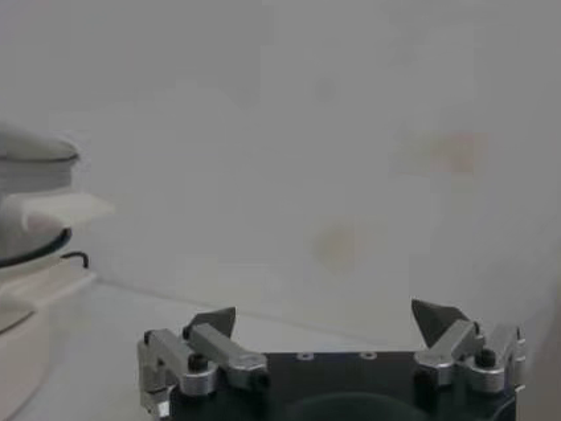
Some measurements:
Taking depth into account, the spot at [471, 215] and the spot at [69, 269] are 55.3 centimeters apart.
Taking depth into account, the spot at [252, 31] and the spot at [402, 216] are 35.8 centimeters apart.
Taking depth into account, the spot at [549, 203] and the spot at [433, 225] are 18.4 centimeters apart.
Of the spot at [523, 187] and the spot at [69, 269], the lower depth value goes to the spot at [69, 269].
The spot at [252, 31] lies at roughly 64.6 centimeters from the camera.
